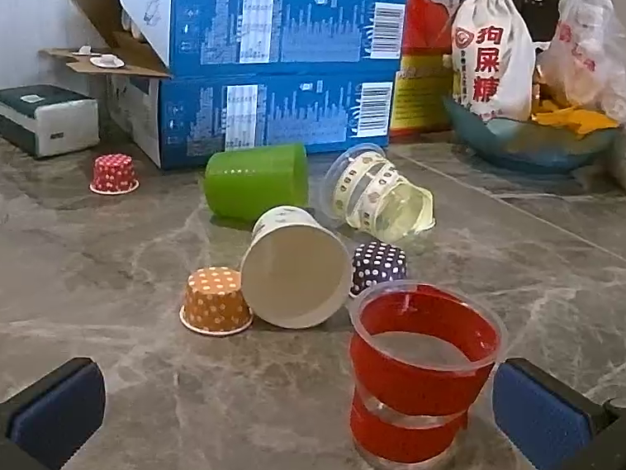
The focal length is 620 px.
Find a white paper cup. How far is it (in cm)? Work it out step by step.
Position in the image: (295, 265)
Edges: (278, 326), (315, 220)
Span in pixels = √((315 - 278)² + (326 - 220)²) = 112 px
Physical span ≈ 7.3 cm
Distance = focal length × physical span / span in pixels = 620 × 7.3 / 112 = 40.4 cm
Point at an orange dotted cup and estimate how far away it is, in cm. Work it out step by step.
Position in the image: (216, 310)
Edges: (215, 267), (215, 335)
Span in pixels = 335 - 267 = 68 px
Physical span ≈ 4.5 cm
Distance = focal length × physical span / span in pixels = 620 × 4.5 / 68 = 41.0 cm
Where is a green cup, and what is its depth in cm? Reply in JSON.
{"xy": [248, 183], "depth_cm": 51.7}
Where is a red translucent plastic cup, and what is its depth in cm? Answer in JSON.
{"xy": [419, 321], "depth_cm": 30.2}
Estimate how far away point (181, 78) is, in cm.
62.5
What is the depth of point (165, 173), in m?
0.654
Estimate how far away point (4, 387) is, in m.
0.317
